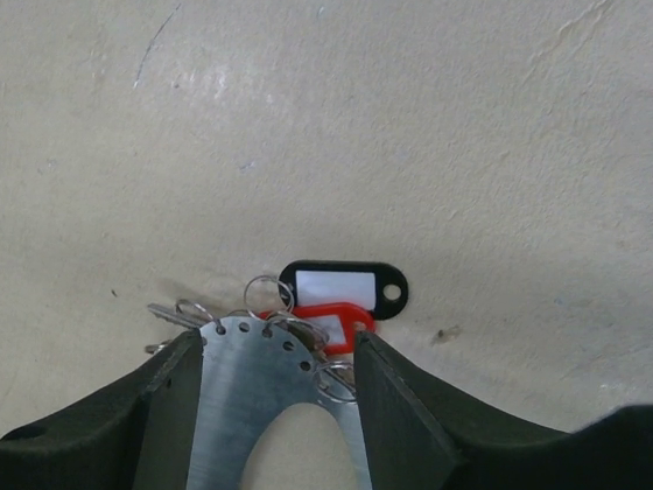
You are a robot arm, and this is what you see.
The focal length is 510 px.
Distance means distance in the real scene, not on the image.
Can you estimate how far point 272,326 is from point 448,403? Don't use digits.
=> ten centimetres
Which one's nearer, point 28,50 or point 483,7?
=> point 483,7
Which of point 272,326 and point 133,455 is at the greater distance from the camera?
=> point 272,326
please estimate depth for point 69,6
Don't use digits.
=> nineteen centimetres
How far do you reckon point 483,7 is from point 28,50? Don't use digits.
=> eighteen centimetres
